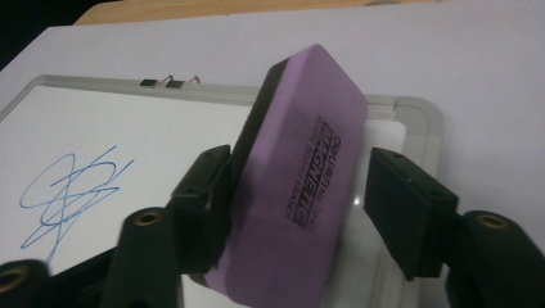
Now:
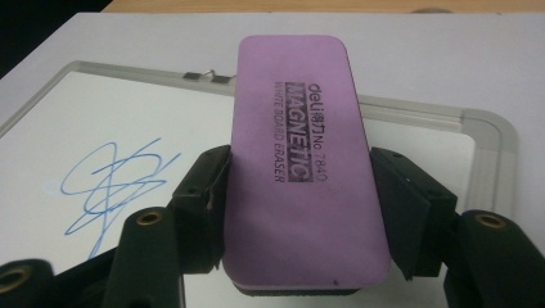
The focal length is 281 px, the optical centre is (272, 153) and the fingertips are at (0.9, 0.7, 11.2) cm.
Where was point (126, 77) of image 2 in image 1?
[88, 88]
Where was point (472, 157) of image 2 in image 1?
[402, 143]
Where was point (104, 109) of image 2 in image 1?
[66, 121]
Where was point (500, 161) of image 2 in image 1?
[427, 145]
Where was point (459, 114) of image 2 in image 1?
[393, 102]
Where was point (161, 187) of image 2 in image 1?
[114, 194]
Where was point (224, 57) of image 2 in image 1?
[184, 62]
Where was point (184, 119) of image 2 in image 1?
[139, 126]
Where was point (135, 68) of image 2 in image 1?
[97, 79]
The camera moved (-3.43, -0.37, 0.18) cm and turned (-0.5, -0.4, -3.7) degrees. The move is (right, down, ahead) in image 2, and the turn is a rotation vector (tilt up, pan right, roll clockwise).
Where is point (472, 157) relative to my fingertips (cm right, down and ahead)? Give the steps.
In image 1: (402, 143)
Lens distortion: small
Without the rotation = (402, 143) rotated by (0.5, 0.4, 3.7) degrees = (405, 149)
Disparity in x = 405 - 472 = -67 px
Pixels from centre = 405 - 272 = 133 px
Depth = (focal length · move right - pixels from centre · move ahead) / disparity = (281 · (-3.43) - 133 · 0.18) / (-67) = (-963.83 - 23.94) / (-67) = -987.77 / (-67) = 14.7 cm
Right of the camera = (x - centre x) · depth / focal length = (472 - 272) · 14.7 / 281 = 10.5 cm
Down from the camera = (y - centre y) · depth / focal length = (157 - 153) · 14.7 / 281 = 0.2 cm
Offset = (right, down, depth) - fingertips = (10.5, 0.2, 14.7) - (0.9, 0.7, 11.2) = (9.6, -0.5, 3.5) cm
Between the fingers? no
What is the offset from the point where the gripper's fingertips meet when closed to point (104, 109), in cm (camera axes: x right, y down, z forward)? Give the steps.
In image 1: (66, 121)
Lens distortion: small
Without the rotation = (66, 121) rotated by (0.5, 0.4, 3.7) degrees = (71, 106)
Disparity in x = 71 - 104 = -33 px
Pixels from centre = 71 - 272 = -201 px
Depth = (focal length · move right - pixels from centre · move ahead) / disparity = (281 · (-3.43) - (-201) · 0.18) / (-33) = (-963.83 - (-36.18)) / (-33) = -927.65 / (-33) = 28.1 cm
Right of the camera = (x - centre x) · depth / focal length = (104 - 272) · 28.1 / 281 = -16.8 cm
Down from the camera = (y - centre y) · depth / focal length = (109 - 153) · 28.1 / 281 = -4.4 cm
Offset = (right, down, depth) - fingertips = (-16.8, -4.4, 28.1) - (0.9, 0.7, 11.2) = (-17.7, -5.1, 16.9) cm
Between the fingers? no
